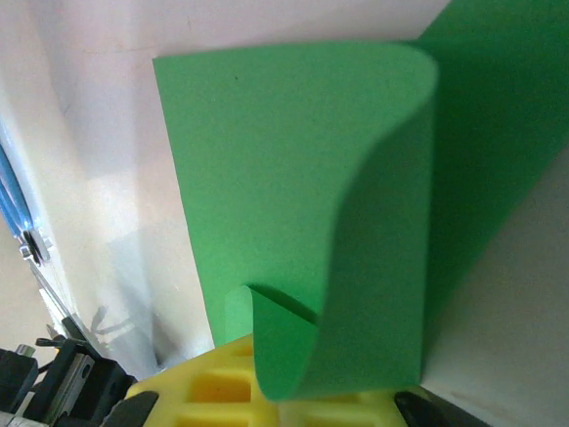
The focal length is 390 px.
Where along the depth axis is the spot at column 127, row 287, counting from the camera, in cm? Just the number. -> 19.0
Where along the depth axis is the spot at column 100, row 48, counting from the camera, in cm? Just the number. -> 10.8
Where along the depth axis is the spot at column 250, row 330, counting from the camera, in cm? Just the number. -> 9.3
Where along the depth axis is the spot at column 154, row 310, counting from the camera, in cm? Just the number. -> 16.9
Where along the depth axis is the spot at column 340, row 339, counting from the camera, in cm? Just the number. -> 6.9
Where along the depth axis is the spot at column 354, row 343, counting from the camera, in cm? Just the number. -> 6.7
